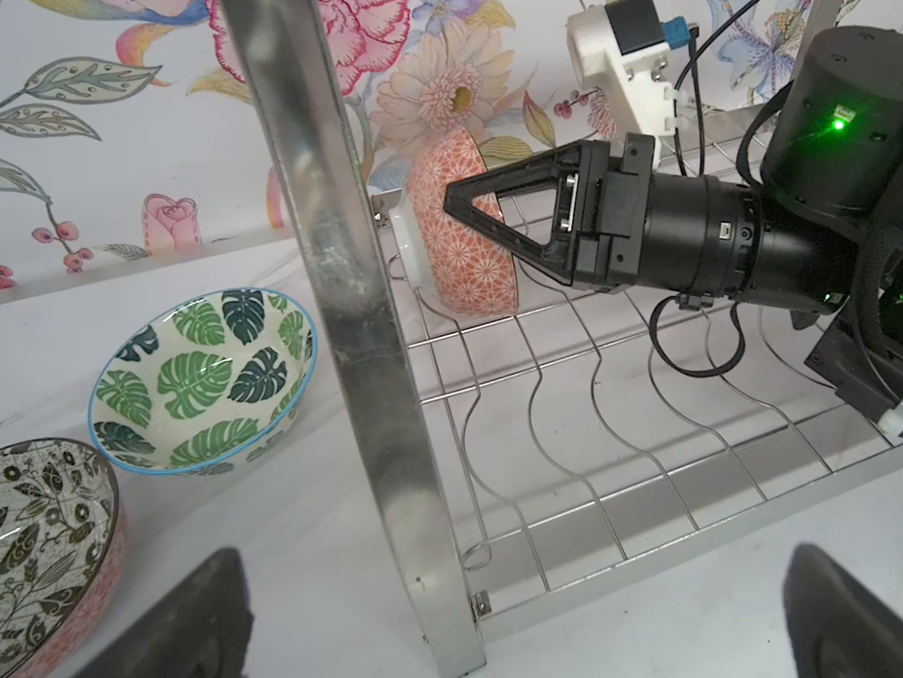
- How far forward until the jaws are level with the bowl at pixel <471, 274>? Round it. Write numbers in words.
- Twenty-one centimetres.
